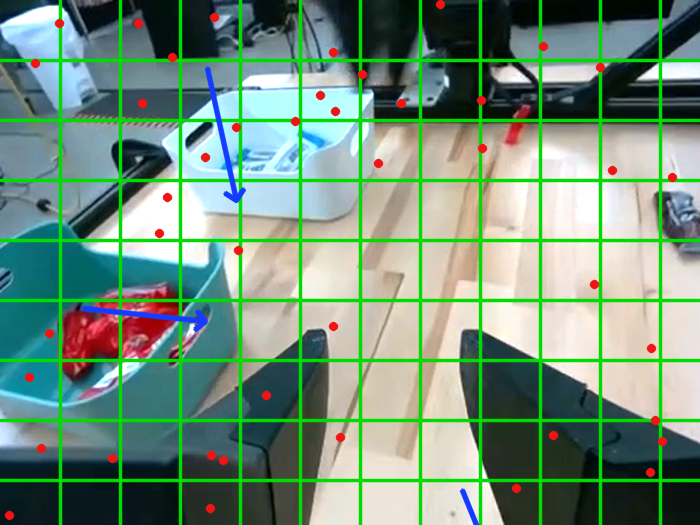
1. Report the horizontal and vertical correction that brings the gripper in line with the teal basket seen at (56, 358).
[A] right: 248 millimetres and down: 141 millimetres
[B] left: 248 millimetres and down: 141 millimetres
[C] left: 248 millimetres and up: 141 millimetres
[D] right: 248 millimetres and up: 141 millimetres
B
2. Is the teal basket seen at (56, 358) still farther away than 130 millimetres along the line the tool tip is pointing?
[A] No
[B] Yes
B
